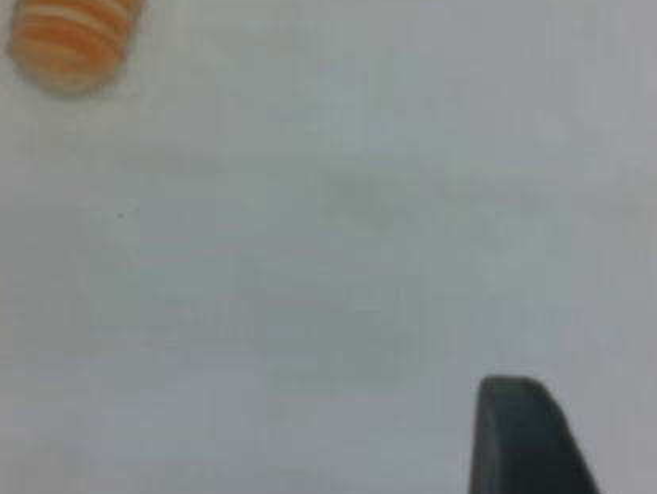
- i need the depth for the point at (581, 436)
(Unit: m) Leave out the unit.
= 0.459
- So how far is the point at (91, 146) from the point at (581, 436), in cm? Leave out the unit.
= 27.8
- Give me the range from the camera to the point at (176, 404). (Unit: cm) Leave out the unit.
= 43.8
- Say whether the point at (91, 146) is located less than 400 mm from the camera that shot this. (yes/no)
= No.
